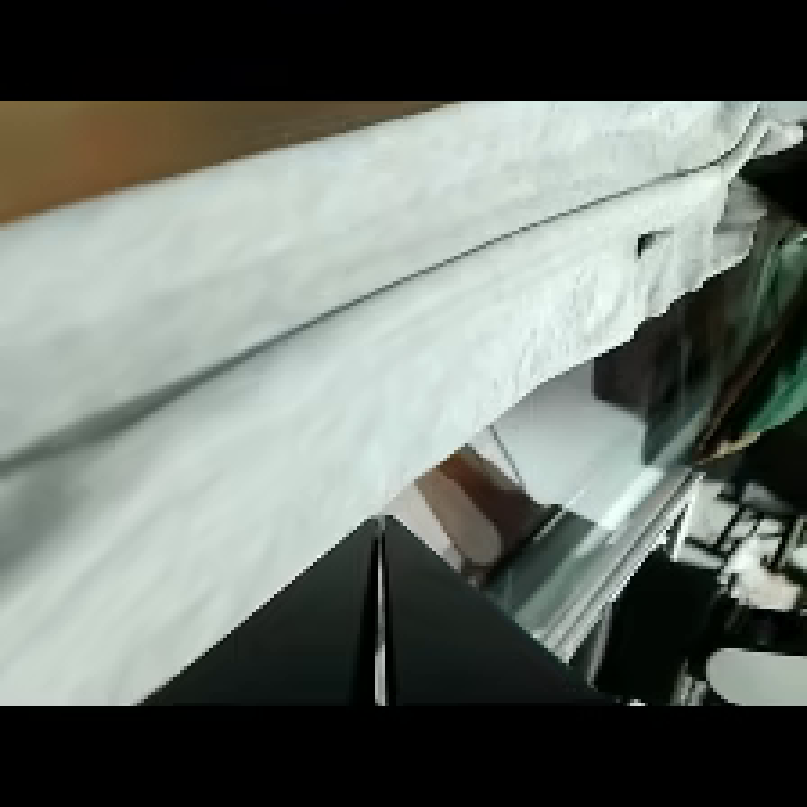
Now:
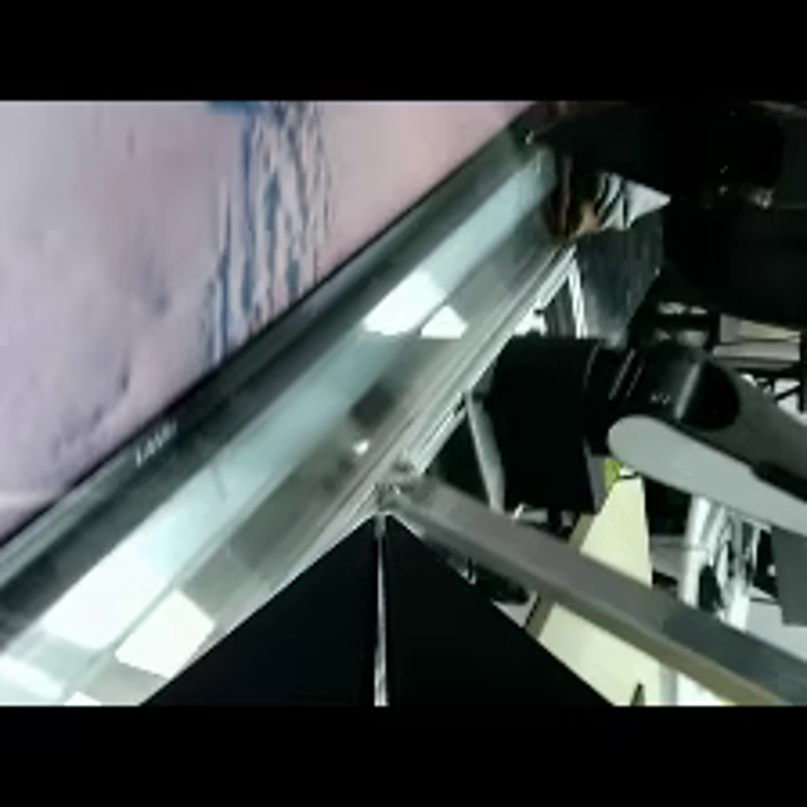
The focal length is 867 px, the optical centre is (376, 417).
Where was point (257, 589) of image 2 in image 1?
hidden
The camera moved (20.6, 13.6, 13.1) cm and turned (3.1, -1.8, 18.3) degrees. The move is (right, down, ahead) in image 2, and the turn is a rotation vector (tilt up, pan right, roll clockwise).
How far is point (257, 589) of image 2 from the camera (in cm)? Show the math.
Match in image 1: hidden, so can't triangulate
Estimated depth ~ 48.0 cm
